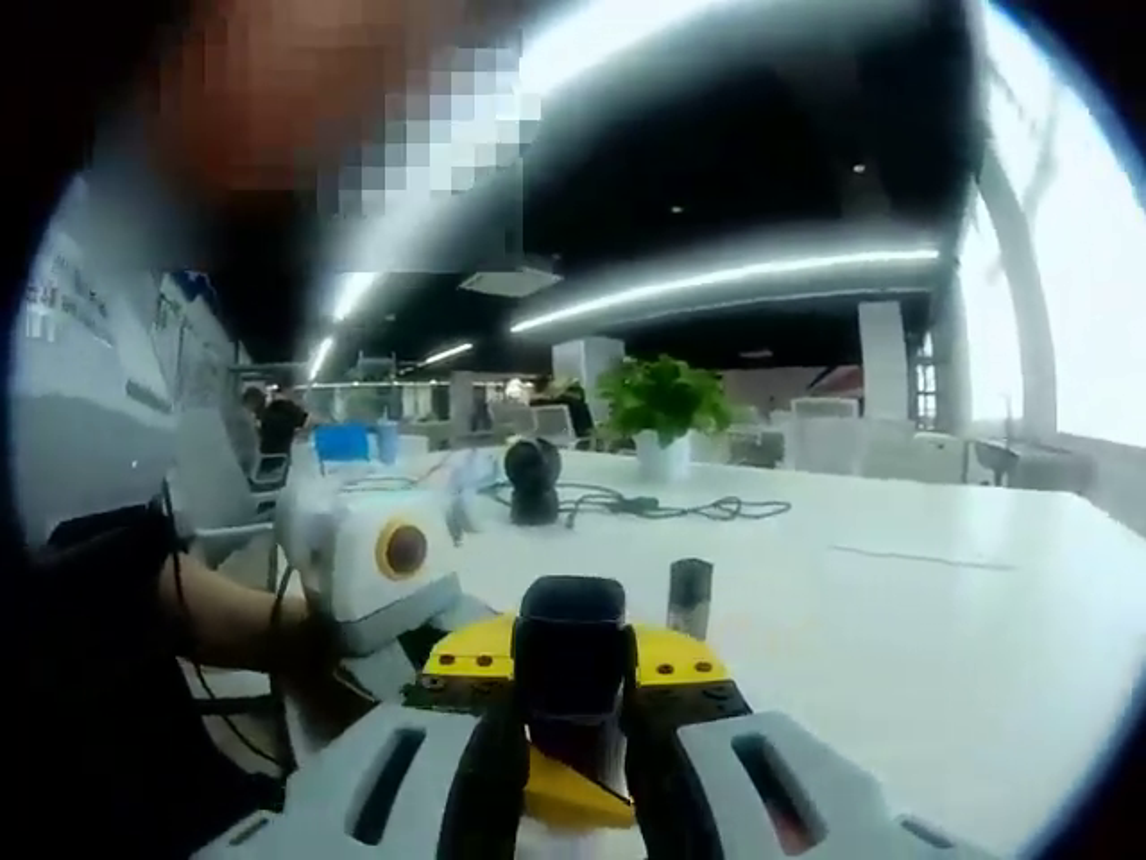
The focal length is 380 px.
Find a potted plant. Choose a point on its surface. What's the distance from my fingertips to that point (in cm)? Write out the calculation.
Where the fingertips would meet: at (621, 597), depth ≈ 12.8 cm
Potted plant: at (663, 398), depth ≈ 86.5 cm
Ahead = object depth − fingertip depth = 86.5 − 12.8 = 73.7 cm
Right of the fingertips ≈ 15.9 cm
Down from the fingertips ≈ -15.8 cm
Distance = √(ahead² + right² + down²) = √(73.7² + 15.9² + (-15.8)²) = 77.0 cm
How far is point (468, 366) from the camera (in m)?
5.27
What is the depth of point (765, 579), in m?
0.37
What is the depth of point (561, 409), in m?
3.53
